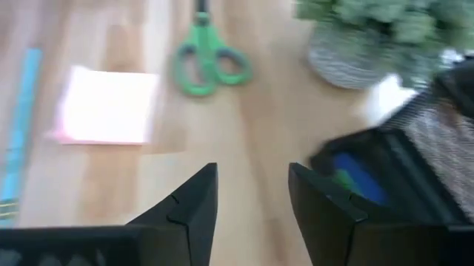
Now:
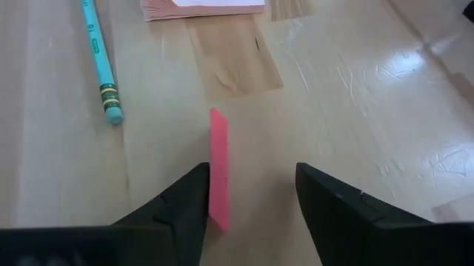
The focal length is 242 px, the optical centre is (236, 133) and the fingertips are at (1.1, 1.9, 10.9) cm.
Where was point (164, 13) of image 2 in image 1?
[71, 141]
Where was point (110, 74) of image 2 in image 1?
[15, 189]
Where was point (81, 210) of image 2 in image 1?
out of view
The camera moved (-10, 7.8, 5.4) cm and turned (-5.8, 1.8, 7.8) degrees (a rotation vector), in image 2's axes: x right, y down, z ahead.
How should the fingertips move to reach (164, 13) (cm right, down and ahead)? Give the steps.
In image 1: (71, 141)
Lens distortion: small
Without the rotation = (71, 141) rotated by (5.8, -1.8, -7.8) degrees = (61, 140)
Parallax in y = 140 - 13 = 127 px
Pixels from centre = 140 - 133 = 7 px
Depth = (focal length * move down - pixels from centre * move ahead) / parallax = (242 * 7.8 - 7 * 5.4) / 127 = (1887.6 - 37.8) / 127 = 1849.8 / 127 = 14.6 cm
Right of the camera = (x - centre x) * depth / focal length = (164 - 236) * 14.6 / 242 = -4.3 cm
Down from the camera = (y - centre y) * depth / focal length = (13 - 133) * 14.6 / 242 = -7.2 cm
From the fingertips = (right, down, depth) - fingertips = (-4.3, -7.2, 14.6) - (1.1, 1.9, 10.9) = (-5.4, -9.1, 3.7) cm
Between the fingers? no
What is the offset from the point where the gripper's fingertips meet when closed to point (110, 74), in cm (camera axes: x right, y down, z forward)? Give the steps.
In image 1: (15, 189)
Lens distortion: small
Without the rotation = (15, 189) rotated by (5.8, -1.8, -7.8) degrees = (15, 195)
Parallax in y = 195 - 74 = 121 px
Pixels from centre = 195 - 133 = 62 px
Depth = (focal length * move down - pixels from centre * move ahead) / parallax = (242 * 7.8 - 62 * 5.4) / 121 = (1887.6 - 334.8) / 121 = 1552.8 / 121 = 12.8 cm
Right of the camera = (x - centre x) * depth / focal length = (110 - 236) * 12.8 / 242 = -6.7 cm
Down from the camera = (y - centre y) * depth / focal length = (74 - 133) * 12.8 / 242 = -3.1 cm
From the fingertips = (right, down, depth) - fingertips = (-6.7, -3.1, 12.8) - (1.1, 1.9, 10.9) = (-7.8, -5.0, 1.9) cm
Between the fingers? no
